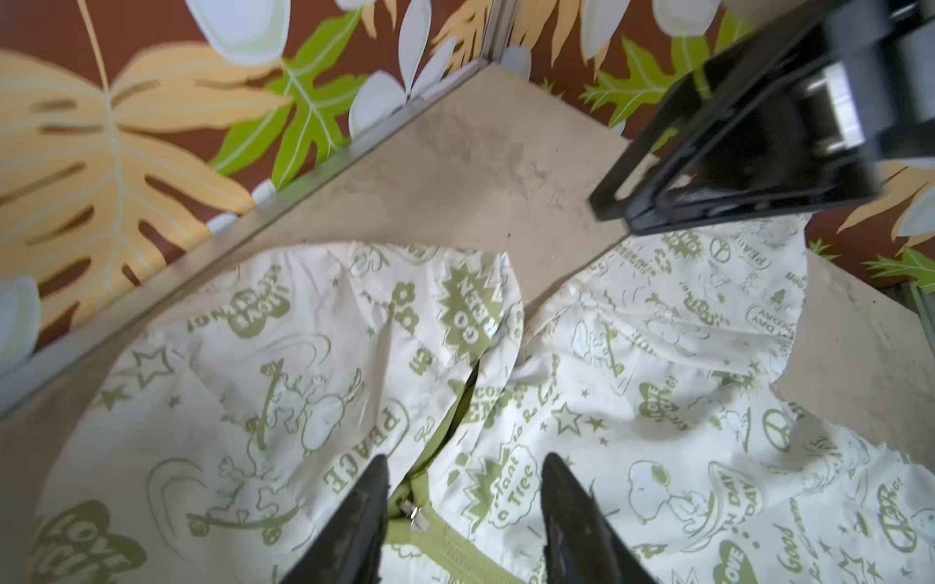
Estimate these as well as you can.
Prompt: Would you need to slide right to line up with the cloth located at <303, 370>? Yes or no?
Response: no

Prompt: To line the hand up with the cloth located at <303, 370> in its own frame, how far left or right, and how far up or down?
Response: 9.8cm to the left and 4.3cm down

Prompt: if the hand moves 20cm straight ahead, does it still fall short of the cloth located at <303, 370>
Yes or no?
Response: no

